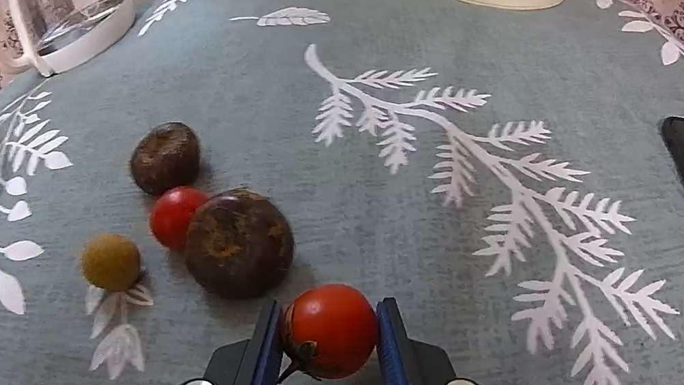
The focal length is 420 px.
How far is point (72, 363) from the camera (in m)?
0.150
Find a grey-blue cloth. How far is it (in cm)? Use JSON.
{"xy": [433, 143], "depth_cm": 19.8}
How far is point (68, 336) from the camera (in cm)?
16.0
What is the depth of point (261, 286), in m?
0.152
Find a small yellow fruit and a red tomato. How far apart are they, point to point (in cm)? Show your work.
Small yellow fruit: at (111, 257), depth: about 16.4 cm
Red tomato: at (171, 214), depth: about 17.3 cm
Difference in the image plane: about 3.2 cm
Depth difference = 17.3 - 16.4 = 0.9 cm
Distance = sqrt(difference in the image plane^2 + depth difference^2) = sqrt(3.2^2 + 0.9^2) = 3.3 cm
